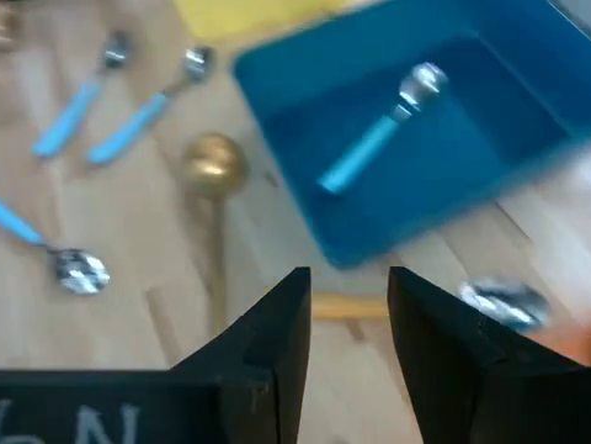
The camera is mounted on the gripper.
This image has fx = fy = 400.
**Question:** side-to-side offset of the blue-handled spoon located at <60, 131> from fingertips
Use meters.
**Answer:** 0.251 meters to the left

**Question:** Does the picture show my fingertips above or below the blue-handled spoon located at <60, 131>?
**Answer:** Below

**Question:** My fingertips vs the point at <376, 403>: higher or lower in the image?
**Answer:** Higher

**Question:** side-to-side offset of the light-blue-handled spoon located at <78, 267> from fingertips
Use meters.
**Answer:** 0.198 meters to the left

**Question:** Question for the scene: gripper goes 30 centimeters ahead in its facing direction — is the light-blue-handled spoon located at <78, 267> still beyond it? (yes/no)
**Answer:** No

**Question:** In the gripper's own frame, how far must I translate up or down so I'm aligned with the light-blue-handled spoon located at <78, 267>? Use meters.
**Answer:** 0.089 meters down

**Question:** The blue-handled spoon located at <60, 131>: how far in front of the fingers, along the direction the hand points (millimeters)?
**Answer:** Approx. 275 millimeters

